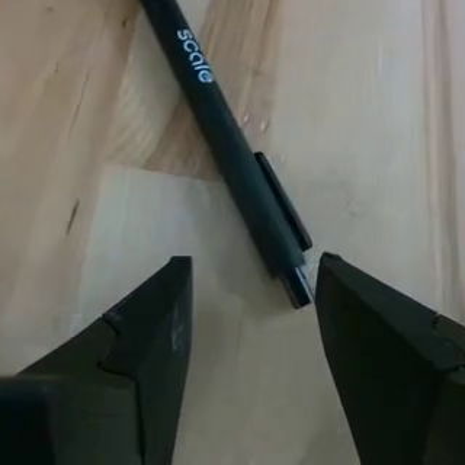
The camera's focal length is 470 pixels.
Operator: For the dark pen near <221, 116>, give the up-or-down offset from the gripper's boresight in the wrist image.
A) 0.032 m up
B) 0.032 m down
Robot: A
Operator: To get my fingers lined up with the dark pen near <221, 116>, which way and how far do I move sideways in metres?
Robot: 0.010 m to the left
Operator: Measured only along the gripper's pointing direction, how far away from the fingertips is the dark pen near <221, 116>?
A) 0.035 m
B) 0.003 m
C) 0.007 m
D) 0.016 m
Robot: A
